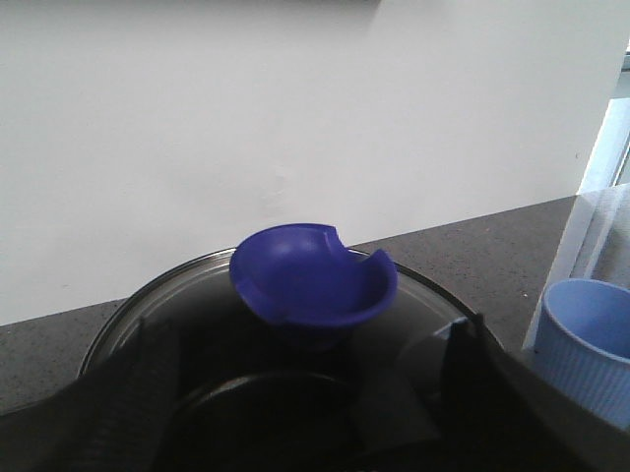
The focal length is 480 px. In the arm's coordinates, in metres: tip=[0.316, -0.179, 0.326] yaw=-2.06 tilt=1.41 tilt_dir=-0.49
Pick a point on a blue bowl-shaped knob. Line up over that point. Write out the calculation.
Blue bowl-shaped knob: pixel (312, 274)
Where the gripper would land: below the picture
Offset right in the picture ≈ 0.001 m
Offset up in the picture ≈ 0.060 m
Picture right, in the arm's axes = (cos(yaw), sin(yaw)) = (cos(-2.06), sin(-2.06)) = (-0.470, -0.883)
Picture up, in the arm's axes = (-sin(yaw), cos(yaw)) = (0.883, -0.470)
Move = offset right × picture right + offset up × picture up = 0.001 × (-0.470, -0.883) + 0.060 × (0.883, -0.470) = (0.053, -0.029) m
Target = tip + move = (0.316, -0.179) + (0.053, -0.029) = (0.369, -0.208) m
Distance to move = √(0.053² + (-0.029)²) = 0.060 m
Already lined up (within 0.02 m)? 0.060 ≥ 0.02, so no
